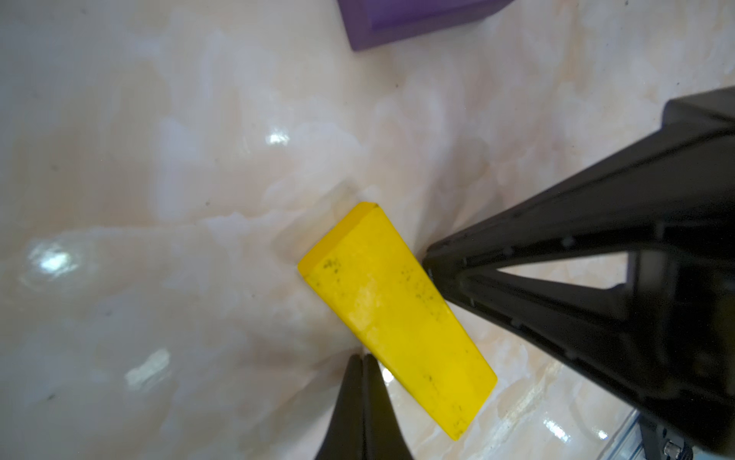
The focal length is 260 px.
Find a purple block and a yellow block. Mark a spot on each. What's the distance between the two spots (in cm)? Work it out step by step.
Purple block: pixel (379, 21), depth ≈ 7.0 cm
Yellow block: pixel (361, 269), depth ≈ 7.5 cm
Offset in the image plane ≈ 6.4 cm
Depth offset = 7.5 − 7.0 = 0.5 cm
Total distance = √(offset in the image plane² + depth offset²) = √(6.4² + 0.5²) = 6.4 cm
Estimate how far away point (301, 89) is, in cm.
7.8
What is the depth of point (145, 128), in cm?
6.5
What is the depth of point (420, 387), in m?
0.086
